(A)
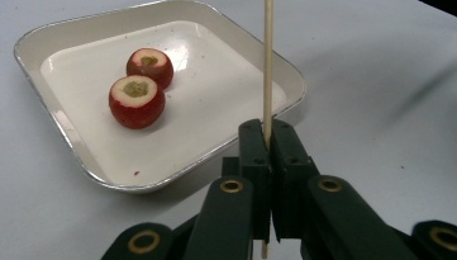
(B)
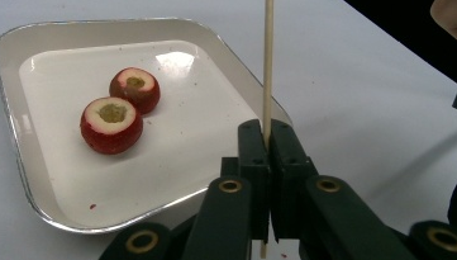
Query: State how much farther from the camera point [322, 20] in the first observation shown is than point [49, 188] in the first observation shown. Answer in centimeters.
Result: Roughly 16.4 cm farther from the camera.
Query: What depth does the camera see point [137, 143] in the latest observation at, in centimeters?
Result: It's about 16.2 cm away.
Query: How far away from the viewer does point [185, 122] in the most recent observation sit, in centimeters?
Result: About 18.2 cm from the camera.
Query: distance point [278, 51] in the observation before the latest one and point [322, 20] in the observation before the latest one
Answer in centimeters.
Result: Estimated: 9.4 cm.
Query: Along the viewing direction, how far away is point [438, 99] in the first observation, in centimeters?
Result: Estimated at 23.2 cm.
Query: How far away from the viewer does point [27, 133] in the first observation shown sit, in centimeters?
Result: It's roughly 15.3 cm from the lens.
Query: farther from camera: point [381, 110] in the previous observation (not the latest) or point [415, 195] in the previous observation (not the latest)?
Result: Farther: point [381, 110] in the previous observation (not the latest)
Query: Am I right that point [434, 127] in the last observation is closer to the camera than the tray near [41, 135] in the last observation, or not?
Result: nope
